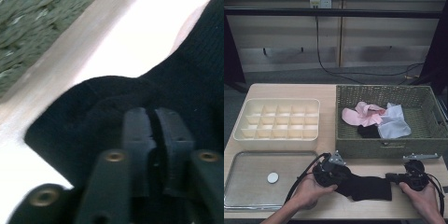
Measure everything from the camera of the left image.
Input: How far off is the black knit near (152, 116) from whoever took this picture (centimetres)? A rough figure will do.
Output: 10
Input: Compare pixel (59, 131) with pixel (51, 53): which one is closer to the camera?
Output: pixel (59, 131)
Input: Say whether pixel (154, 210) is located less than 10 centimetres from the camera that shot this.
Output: Yep.
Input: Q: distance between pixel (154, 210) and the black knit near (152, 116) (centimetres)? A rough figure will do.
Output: 4
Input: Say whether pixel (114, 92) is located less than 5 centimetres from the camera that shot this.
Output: Nope.
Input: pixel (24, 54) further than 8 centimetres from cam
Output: Yep.
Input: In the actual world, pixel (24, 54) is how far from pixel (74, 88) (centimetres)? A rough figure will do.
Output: 3
